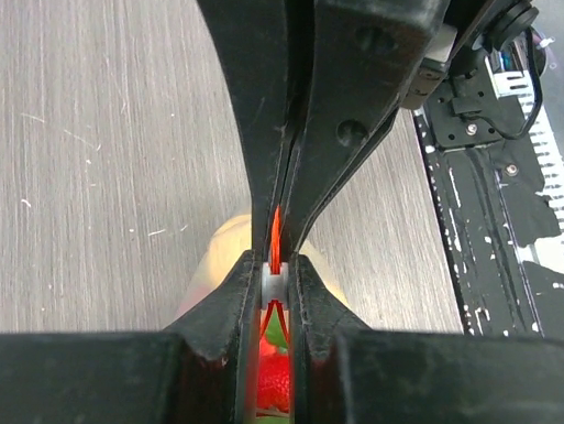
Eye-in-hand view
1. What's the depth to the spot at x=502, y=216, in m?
Roughly 0.409 m.
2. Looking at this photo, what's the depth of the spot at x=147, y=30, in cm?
Roughly 46.7 cm.
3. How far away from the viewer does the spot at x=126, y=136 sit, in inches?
Roughly 17.2 in.
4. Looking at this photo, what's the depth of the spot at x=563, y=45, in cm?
Roughly 45.5 cm.
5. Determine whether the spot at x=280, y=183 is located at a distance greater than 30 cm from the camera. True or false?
False.
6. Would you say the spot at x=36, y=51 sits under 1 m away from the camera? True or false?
True.
